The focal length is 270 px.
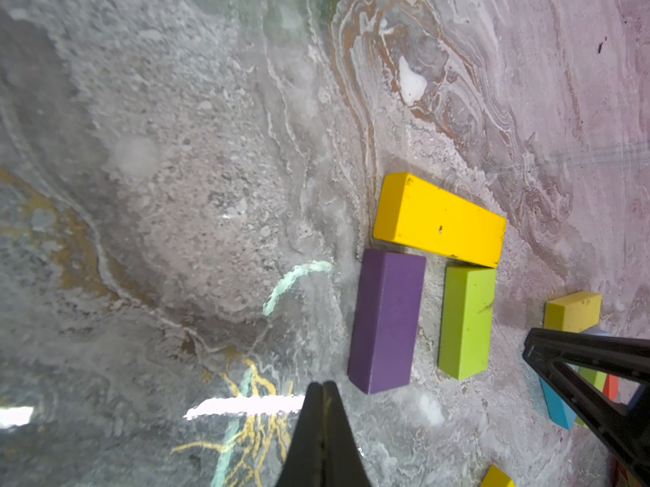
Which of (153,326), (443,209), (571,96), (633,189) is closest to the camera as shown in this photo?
(153,326)

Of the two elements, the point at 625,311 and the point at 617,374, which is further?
the point at 625,311

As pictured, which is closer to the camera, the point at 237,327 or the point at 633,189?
the point at 237,327

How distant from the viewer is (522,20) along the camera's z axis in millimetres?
184

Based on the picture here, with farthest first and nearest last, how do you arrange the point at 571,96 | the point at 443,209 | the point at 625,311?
the point at 625,311 → the point at 571,96 → the point at 443,209

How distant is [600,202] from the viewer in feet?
0.954

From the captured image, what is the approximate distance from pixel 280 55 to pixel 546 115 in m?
0.221

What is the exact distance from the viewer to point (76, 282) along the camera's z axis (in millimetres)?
79

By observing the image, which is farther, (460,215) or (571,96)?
(571,96)

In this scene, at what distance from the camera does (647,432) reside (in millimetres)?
149

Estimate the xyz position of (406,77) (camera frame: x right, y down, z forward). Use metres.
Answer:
(0.040, -0.078, 0.136)

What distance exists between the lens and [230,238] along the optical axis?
100 millimetres

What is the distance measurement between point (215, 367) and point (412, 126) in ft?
0.449

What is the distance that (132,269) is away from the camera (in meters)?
0.086

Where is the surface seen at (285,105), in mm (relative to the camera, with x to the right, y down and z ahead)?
(-15, -50, 105)

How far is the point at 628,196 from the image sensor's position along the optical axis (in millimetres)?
338

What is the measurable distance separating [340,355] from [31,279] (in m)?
0.113

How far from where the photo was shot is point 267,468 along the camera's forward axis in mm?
118

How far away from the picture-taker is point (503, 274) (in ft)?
0.667

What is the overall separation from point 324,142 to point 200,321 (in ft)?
0.268

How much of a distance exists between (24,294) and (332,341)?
0.347 ft

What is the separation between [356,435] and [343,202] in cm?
11.2

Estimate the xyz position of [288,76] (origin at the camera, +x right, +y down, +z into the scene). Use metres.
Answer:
(-0.014, -0.060, 0.105)
